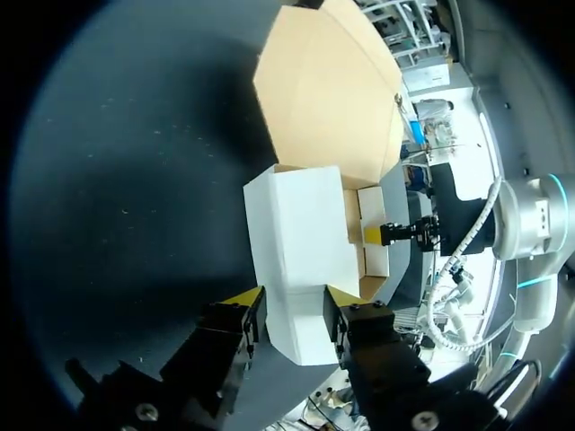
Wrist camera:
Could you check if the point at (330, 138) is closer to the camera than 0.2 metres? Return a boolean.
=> True
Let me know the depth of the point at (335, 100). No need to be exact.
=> Depth: 12 centimetres.
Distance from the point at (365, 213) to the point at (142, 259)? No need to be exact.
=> 27 centimetres
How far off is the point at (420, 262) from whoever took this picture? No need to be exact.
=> Roughly 95 centimetres.
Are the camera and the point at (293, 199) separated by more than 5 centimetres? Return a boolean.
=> True
